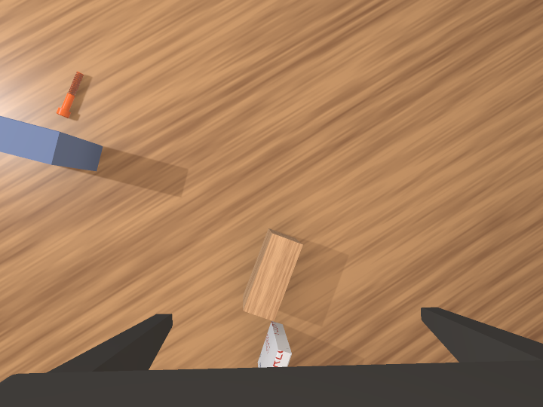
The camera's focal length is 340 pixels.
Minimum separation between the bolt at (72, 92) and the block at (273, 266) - 18.7 centimetres
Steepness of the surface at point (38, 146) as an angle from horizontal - 0 degrees
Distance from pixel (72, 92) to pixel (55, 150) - 8.3 centimetres
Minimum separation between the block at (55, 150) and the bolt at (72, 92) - 1.4 centimetres
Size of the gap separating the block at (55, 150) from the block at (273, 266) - 15.1 centimetres
